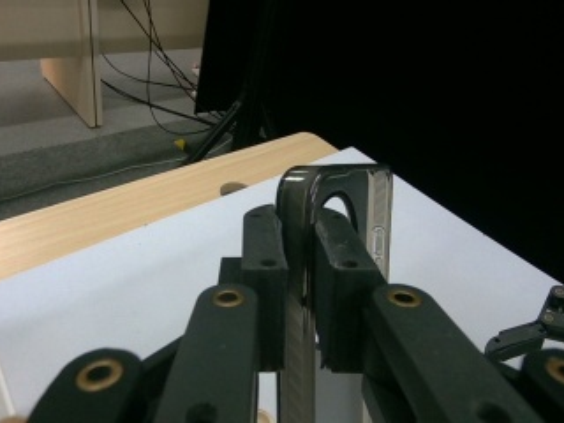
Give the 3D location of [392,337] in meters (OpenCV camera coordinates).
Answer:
(0.017, 0.020, 0.062)

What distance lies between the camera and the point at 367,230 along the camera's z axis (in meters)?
0.127

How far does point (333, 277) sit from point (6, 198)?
4.969 feet

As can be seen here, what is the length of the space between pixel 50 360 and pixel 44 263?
122 millimetres

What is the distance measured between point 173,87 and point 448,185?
5.266ft

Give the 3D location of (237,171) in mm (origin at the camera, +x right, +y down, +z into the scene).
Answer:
(-68, -59, 570)

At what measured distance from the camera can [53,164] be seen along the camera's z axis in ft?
4.662

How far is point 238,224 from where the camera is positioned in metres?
0.456

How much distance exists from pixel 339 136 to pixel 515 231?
610 mm

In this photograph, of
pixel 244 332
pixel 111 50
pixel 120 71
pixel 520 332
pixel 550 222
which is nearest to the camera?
pixel 244 332

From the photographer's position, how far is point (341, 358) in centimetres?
8.0

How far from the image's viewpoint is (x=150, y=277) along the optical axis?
14.50 inches

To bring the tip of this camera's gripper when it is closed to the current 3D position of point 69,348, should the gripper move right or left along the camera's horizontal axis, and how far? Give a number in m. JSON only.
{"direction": "left", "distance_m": 0.174}

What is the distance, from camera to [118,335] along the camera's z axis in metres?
0.317

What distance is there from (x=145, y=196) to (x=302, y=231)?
420 mm

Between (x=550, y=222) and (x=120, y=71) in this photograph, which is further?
(x=120, y=71)

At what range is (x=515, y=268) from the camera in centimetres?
51.8

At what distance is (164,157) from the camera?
5.320 ft

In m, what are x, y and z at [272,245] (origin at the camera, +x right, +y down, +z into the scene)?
(-0.002, 0.008, 0.088)

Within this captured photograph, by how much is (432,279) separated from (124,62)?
2.239 metres

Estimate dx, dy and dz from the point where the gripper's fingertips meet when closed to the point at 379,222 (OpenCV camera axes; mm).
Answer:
(30, -4, 17)

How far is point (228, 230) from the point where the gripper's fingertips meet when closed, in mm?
338

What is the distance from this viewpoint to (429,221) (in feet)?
1.810

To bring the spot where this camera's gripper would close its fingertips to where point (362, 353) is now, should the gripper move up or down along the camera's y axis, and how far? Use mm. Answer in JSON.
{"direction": "down", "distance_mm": 21}

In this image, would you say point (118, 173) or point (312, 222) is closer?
point (312, 222)

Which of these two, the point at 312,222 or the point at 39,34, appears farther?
the point at 39,34

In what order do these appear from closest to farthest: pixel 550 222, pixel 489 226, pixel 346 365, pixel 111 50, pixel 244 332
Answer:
pixel 244 332, pixel 346 365, pixel 550 222, pixel 489 226, pixel 111 50
